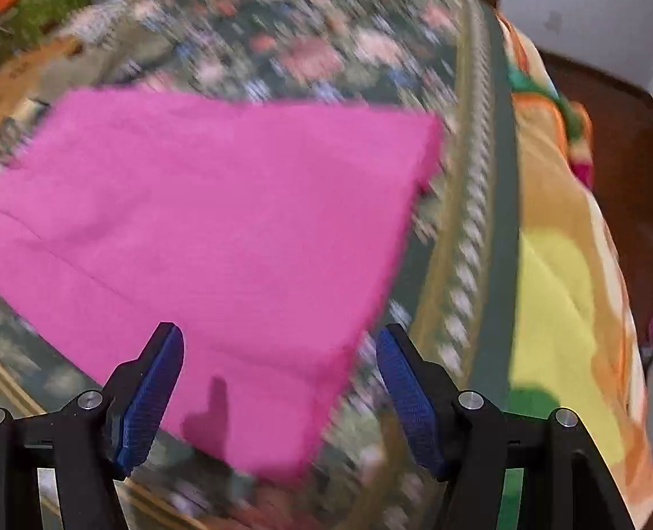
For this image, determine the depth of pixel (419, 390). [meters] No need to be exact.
Approximately 0.08 m
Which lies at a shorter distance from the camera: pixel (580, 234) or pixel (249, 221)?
Pixel (249, 221)
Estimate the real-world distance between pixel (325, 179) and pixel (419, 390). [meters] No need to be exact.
Approximately 0.17 m
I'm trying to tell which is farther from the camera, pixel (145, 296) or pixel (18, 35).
Pixel (18, 35)
